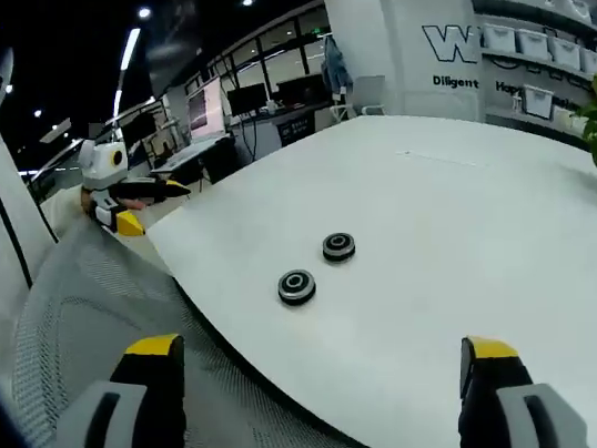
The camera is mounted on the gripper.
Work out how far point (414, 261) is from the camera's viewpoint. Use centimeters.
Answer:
roughly 25.2 centimeters
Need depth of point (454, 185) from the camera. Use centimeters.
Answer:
roughly 36.3 centimeters
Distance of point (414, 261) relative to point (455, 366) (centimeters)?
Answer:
roughly 13.7 centimeters
